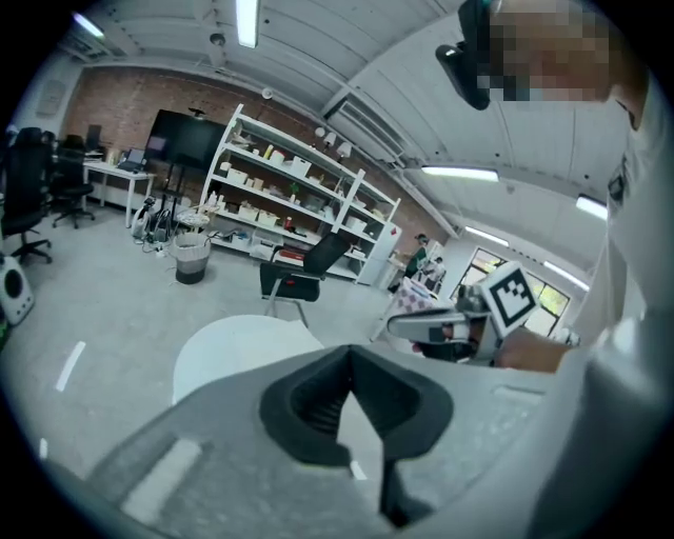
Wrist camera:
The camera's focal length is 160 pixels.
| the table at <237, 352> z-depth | 325 mm |
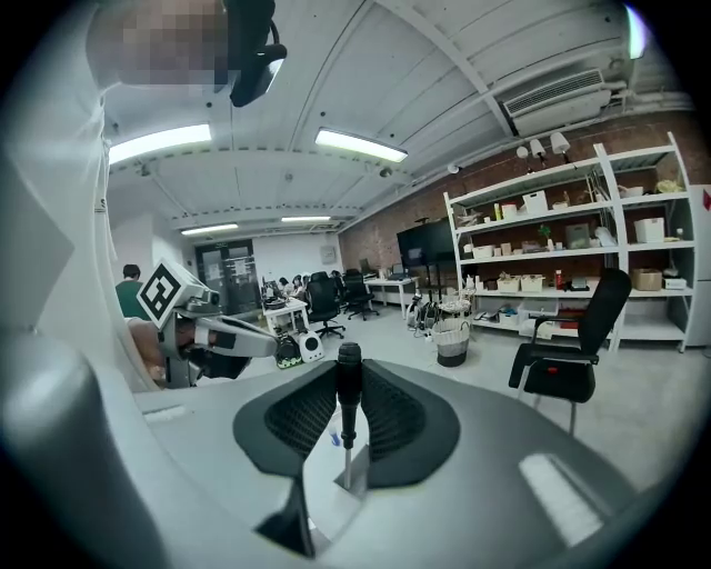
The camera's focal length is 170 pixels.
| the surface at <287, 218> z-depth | 3520 mm |
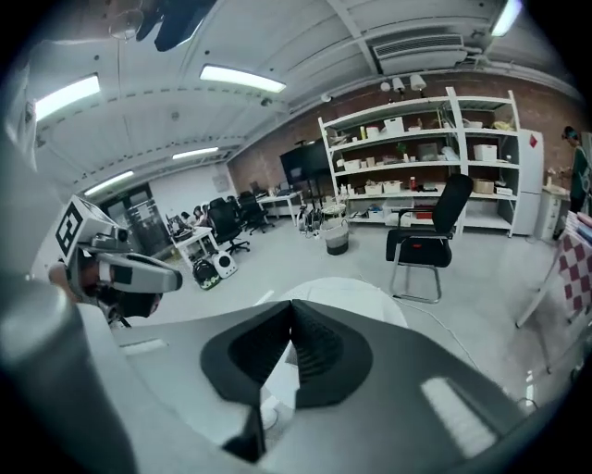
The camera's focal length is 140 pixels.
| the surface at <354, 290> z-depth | 424 mm |
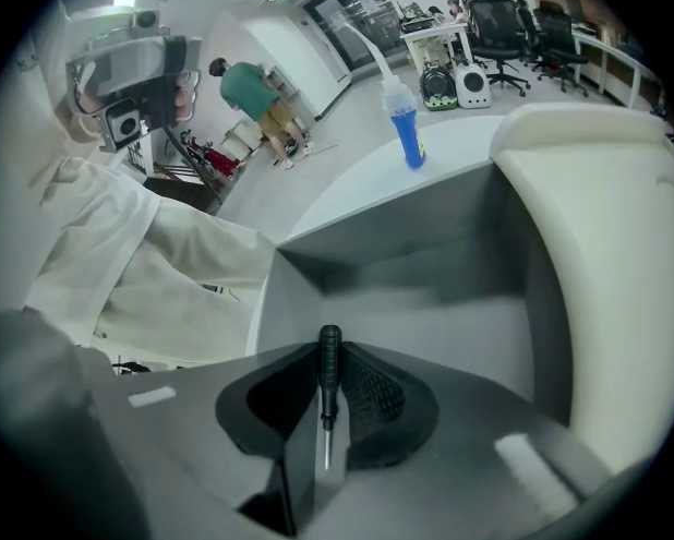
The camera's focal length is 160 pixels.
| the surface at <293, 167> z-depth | 1896 mm |
